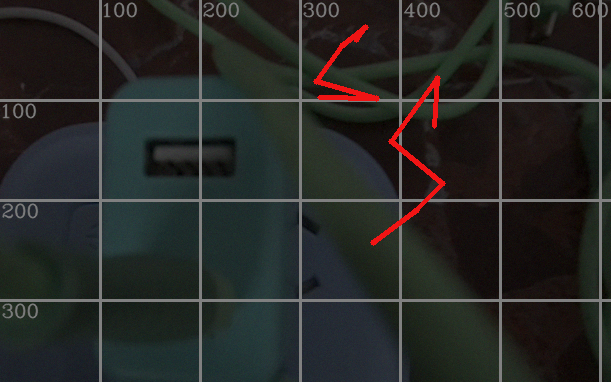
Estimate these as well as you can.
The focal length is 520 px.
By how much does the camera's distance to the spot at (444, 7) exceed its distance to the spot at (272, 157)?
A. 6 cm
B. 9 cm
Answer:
B.
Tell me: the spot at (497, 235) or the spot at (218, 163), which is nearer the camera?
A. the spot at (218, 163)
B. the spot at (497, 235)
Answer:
A.
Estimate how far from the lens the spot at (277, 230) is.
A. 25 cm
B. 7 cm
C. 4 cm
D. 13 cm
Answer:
B.
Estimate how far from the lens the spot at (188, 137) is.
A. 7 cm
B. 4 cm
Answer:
A.
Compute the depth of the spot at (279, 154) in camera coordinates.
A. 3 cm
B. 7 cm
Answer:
B.
